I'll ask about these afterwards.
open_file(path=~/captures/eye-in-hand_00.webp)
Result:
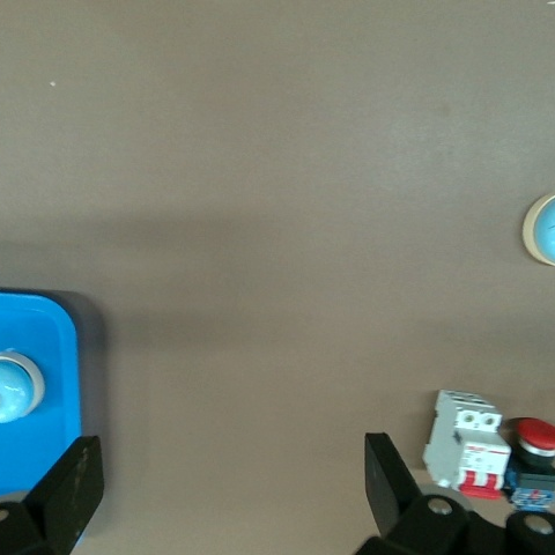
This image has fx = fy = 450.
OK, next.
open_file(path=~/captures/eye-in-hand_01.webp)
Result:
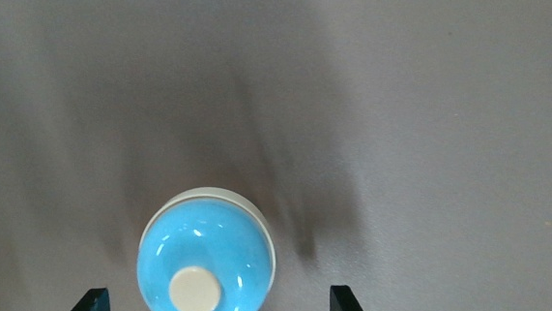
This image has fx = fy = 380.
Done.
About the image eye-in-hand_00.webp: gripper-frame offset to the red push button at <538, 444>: right: 9.9 inches; down: 4.2 inches; forward: 8.1 inches
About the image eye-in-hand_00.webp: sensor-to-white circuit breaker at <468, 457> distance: 13.8 inches
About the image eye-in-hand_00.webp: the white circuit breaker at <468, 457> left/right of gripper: right
